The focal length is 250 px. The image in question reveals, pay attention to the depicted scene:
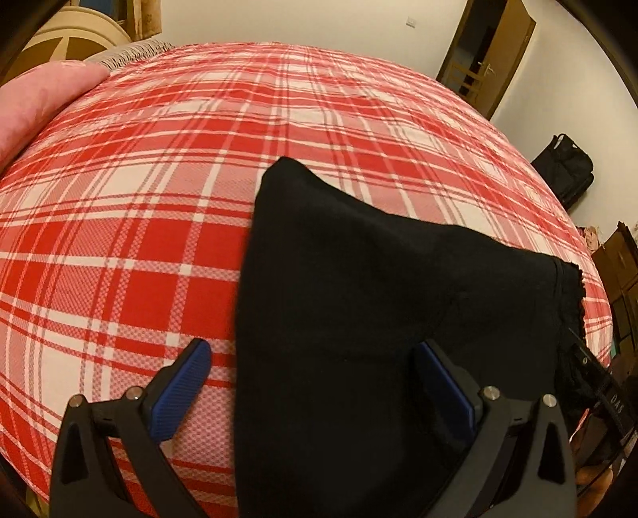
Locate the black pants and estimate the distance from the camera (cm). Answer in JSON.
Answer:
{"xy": [359, 302], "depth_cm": 12.2}

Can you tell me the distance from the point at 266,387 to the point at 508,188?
0.443 meters

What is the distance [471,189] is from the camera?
242 millimetres

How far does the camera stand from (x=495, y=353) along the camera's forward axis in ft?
0.391

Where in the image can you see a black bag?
(566, 171)

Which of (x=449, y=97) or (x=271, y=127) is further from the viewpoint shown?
(x=449, y=97)

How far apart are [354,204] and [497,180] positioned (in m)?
0.322

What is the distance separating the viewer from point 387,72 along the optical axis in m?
0.613

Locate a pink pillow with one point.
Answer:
(35, 99)

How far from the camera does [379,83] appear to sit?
1.530ft

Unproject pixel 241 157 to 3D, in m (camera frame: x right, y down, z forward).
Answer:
(-0.061, -0.099, 0.191)

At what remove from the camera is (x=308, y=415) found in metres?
0.091

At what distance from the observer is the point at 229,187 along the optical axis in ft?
0.550

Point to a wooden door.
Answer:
[491,52]

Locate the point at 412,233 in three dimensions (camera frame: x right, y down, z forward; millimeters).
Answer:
(69, -26, 157)

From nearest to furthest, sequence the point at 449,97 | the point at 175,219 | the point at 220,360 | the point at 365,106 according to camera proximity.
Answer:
the point at 220,360 < the point at 175,219 < the point at 365,106 < the point at 449,97

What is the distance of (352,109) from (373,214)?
0.255 meters

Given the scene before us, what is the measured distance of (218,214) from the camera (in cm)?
15.2

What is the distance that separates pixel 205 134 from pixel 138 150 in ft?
0.240

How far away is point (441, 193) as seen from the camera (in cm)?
22.0

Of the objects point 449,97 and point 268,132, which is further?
point 449,97
